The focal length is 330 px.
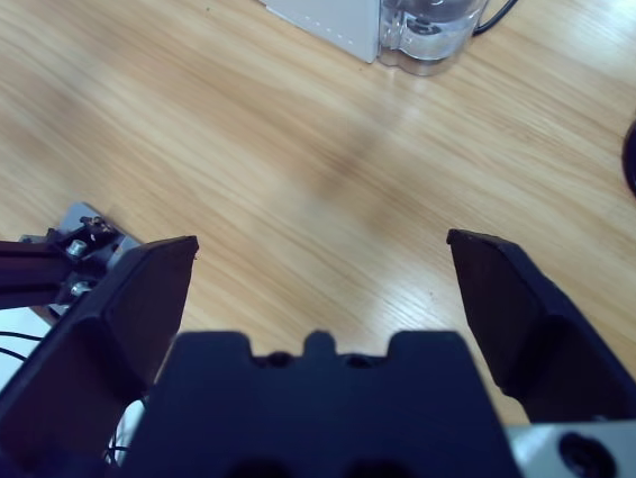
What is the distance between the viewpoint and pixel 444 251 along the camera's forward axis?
11.85 inches

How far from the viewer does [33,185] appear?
0.373m

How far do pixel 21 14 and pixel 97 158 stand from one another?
0.718 ft

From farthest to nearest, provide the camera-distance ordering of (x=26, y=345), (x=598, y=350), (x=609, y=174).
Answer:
(x=26, y=345)
(x=609, y=174)
(x=598, y=350)

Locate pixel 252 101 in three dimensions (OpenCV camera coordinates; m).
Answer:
(-0.066, -0.136, 0.342)

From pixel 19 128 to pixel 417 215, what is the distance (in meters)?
0.450

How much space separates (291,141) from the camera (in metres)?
0.332

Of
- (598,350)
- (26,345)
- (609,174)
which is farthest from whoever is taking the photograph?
(26,345)

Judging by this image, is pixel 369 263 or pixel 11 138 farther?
pixel 11 138

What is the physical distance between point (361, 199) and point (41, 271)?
0.284m

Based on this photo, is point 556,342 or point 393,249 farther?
point 393,249

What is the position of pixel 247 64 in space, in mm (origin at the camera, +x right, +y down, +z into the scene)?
(-71, -175, 346)

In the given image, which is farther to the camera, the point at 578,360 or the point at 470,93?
the point at 470,93

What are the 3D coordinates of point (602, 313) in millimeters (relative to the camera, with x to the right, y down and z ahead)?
(243, 63, 276)

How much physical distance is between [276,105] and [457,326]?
27.1cm

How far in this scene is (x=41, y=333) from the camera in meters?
0.354

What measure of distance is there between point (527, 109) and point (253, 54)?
265 millimetres

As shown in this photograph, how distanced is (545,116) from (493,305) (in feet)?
0.938

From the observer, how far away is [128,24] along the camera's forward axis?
371 mm

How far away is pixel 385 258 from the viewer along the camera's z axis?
30.8cm

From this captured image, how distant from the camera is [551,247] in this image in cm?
28.8

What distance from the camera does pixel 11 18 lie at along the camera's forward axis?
0.398m

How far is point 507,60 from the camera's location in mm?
307
